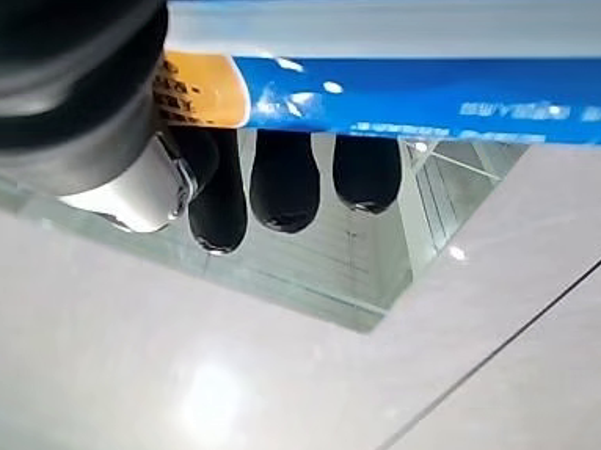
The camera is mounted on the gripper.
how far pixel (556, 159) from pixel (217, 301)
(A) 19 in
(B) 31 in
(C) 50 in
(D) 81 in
A

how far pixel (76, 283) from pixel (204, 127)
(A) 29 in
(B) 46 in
A

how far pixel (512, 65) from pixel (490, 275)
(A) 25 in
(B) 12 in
A

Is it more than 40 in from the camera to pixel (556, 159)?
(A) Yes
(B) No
B

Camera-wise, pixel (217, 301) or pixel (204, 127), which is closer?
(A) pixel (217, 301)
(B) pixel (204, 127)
B

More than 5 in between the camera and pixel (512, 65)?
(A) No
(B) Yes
A

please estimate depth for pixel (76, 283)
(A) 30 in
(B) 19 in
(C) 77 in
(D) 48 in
A

